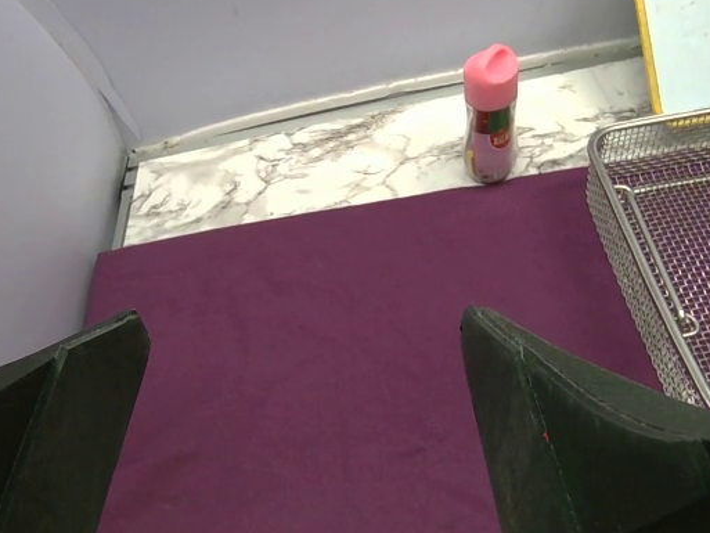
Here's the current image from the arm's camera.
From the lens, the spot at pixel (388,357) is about 17.3 in away.
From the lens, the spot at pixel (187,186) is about 23.2 in away.
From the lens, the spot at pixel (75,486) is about 4.1 in away.
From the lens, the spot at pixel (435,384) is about 16.6 in away.
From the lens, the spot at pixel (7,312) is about 17.0 in away.
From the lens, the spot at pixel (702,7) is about 18.6 in away.
